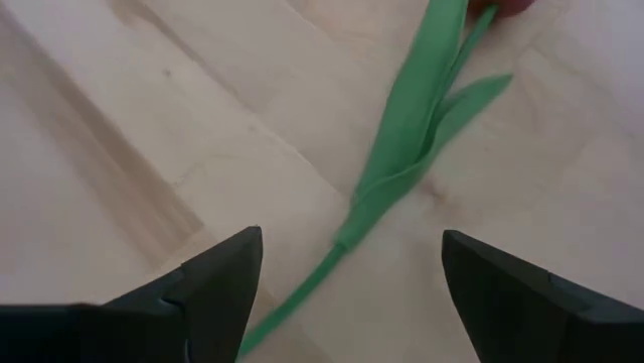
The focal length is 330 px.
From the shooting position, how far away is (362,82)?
0.143 metres

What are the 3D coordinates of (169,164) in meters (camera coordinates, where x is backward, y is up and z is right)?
(-0.137, 0.008, -0.065)

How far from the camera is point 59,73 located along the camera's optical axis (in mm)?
147

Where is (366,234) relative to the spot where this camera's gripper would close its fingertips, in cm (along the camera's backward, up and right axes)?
(-2.0, -0.2, 0.7)

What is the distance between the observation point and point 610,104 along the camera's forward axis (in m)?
0.138

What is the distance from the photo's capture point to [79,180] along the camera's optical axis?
0.448 feet

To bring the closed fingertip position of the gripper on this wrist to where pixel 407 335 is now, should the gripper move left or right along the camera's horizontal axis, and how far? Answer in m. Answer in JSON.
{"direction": "right", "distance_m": 0.021}

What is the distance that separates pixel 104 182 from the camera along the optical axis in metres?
0.136

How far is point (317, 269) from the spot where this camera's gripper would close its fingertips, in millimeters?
26

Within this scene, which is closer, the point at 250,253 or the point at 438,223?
the point at 250,253

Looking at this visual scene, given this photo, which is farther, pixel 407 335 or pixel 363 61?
pixel 363 61

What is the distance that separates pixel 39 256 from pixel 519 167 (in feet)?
0.653

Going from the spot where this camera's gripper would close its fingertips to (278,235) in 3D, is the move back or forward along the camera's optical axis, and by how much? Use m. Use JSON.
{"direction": "forward", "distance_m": 0.021}

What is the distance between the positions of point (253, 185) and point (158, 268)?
0.163 ft

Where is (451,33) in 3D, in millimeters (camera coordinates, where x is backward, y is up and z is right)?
(-117, 54, 46)

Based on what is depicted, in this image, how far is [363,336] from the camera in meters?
0.121

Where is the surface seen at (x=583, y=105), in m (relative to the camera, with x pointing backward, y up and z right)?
(-0.138, 0.033, 0.111)

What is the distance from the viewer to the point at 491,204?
130 millimetres

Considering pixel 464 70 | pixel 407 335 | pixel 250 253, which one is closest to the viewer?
pixel 250 253

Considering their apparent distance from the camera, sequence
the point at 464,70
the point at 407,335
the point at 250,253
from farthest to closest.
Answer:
1. the point at 464,70
2. the point at 407,335
3. the point at 250,253

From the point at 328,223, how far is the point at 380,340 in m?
0.048

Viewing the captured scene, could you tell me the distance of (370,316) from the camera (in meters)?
0.123

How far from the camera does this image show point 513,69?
0.466 ft

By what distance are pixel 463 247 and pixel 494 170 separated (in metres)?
0.057

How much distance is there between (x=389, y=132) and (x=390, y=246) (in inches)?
1.74

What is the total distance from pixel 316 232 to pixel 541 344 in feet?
0.267
